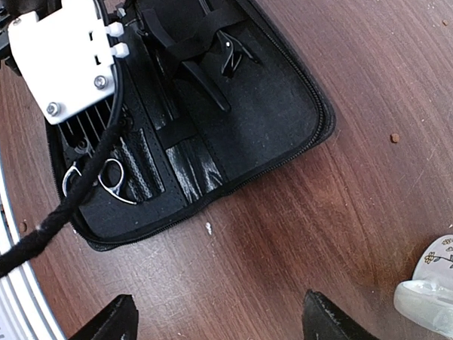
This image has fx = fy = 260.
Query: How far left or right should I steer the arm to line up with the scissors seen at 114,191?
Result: Left: 8.1 centimetres
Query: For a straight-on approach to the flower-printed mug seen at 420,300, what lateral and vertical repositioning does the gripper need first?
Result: Right: 12.6 centimetres, down: 3.0 centimetres
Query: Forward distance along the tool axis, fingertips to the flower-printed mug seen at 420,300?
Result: 0.6 centimetres
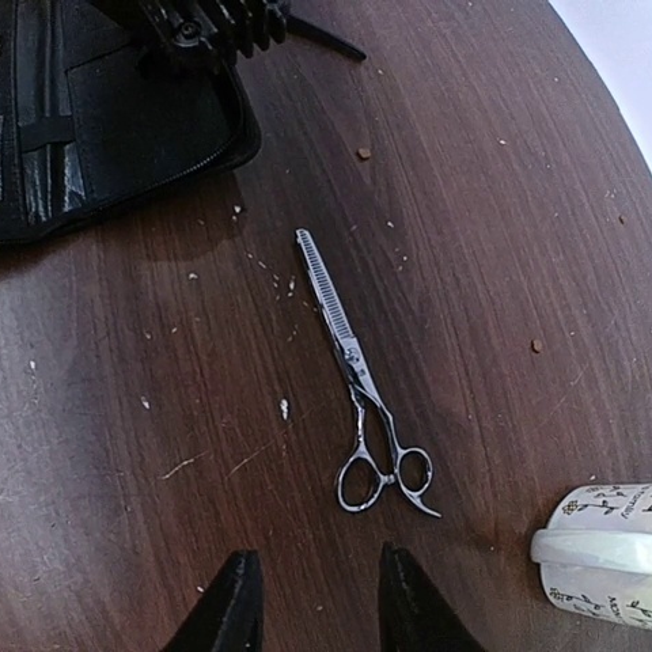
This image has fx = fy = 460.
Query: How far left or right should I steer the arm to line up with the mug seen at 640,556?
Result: Right: 14.1 centimetres
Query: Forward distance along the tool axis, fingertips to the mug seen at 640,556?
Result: 3.3 centimetres
